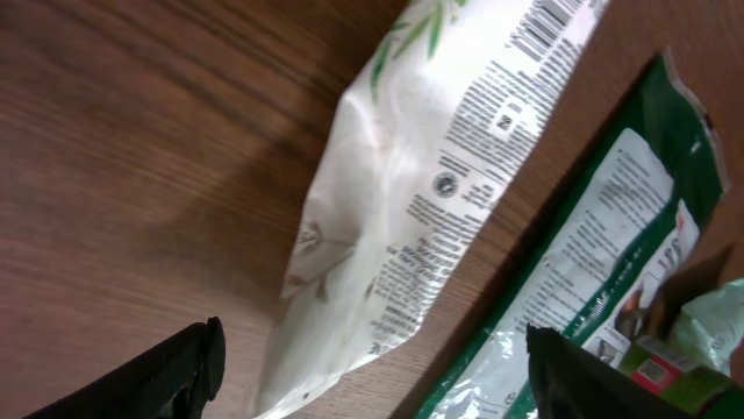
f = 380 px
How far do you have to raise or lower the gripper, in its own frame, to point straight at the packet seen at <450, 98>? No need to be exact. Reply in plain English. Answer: The gripper's vertical error to the packet seen at <450, 98>, expressed in its own frame, is 2 inches up.
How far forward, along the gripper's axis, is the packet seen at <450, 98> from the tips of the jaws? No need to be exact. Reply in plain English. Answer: About 2 inches, forward only.
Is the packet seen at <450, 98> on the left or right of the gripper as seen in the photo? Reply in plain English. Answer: Right, judging by the image.
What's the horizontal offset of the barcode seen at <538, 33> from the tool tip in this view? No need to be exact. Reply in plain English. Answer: For the barcode seen at <538, 33>: 2 inches to the right.
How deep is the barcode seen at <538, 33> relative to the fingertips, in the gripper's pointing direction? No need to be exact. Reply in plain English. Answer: 2 inches more.
